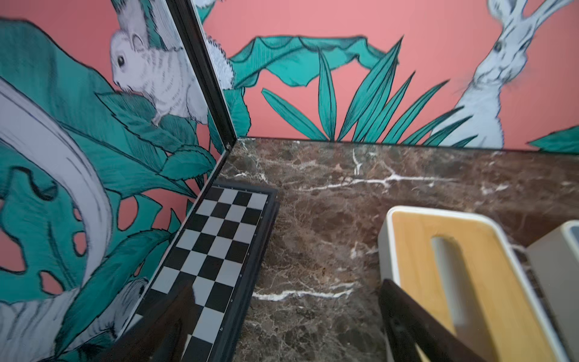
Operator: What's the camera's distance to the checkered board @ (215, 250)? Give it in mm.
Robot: About 290 millimetres
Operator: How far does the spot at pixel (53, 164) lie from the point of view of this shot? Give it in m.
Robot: About 0.228 metres
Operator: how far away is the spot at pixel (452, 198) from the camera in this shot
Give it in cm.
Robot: About 34.0 centimetres
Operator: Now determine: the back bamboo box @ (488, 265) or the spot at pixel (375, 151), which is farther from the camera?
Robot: The spot at pixel (375, 151)
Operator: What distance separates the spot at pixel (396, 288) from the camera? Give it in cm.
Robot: About 8.4 centimetres
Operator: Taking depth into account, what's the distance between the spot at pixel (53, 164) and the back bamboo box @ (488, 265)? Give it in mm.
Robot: About 505 millimetres
